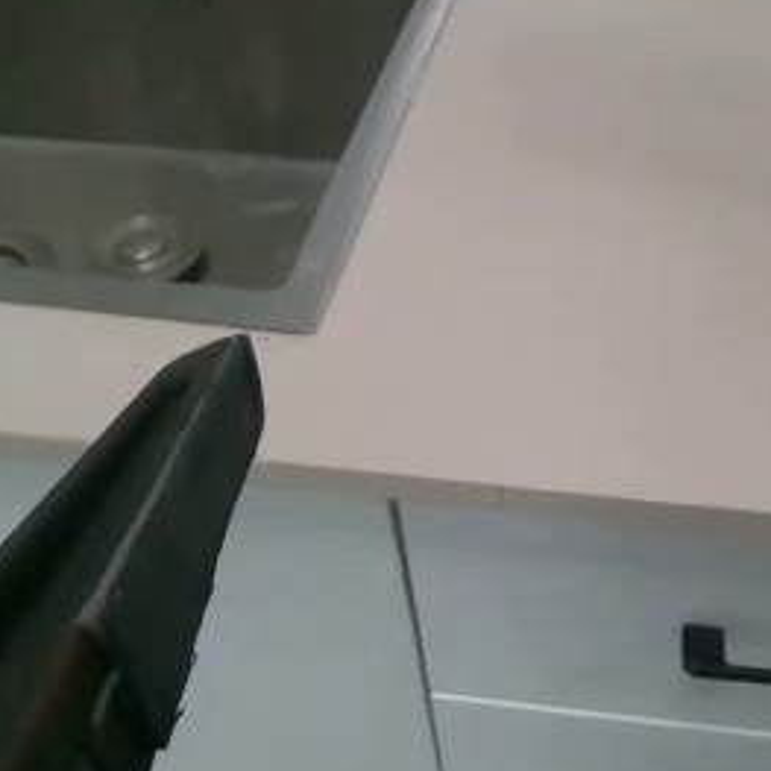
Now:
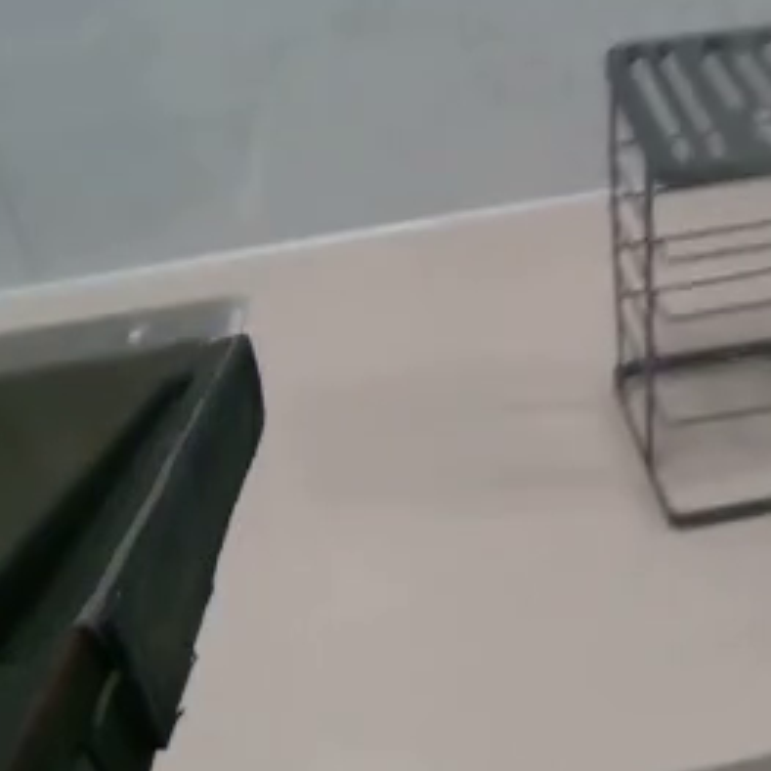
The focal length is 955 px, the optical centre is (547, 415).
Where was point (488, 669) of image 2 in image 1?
[667, 360]
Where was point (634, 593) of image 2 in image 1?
out of view
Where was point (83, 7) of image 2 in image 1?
out of view
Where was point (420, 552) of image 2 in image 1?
[621, 225]
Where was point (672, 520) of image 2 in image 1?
out of view
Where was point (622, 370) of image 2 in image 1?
out of view
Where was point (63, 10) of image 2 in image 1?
out of view
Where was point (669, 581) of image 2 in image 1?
out of view
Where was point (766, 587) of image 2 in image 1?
out of view
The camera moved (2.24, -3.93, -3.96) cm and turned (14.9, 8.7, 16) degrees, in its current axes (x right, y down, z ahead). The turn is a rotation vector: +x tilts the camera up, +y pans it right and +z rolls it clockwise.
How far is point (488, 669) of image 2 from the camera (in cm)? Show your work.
Same point in image 1: (667, 360)
Lens distortion: small
Without the rotation = (667, 360) rotated by (-14.9, -8.7, -16) degrees = (538, 597)
Shift in y = 597 - 669 = -72 px
Pixels from centre = 597 - 415 = 182 px
Depth = (focal length * move down - pixels from centre * move ahead) / shift = (955 * (-3.93) - 182 * (-3.96)) / (-72) = (-3753.15 - (-720.72)) / (-72) = -3032.43 / (-72) = 42.1 cm
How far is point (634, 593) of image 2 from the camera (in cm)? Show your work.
Same point in image 1: out of view, so can't triangulate
Depth: about 44.3 cm
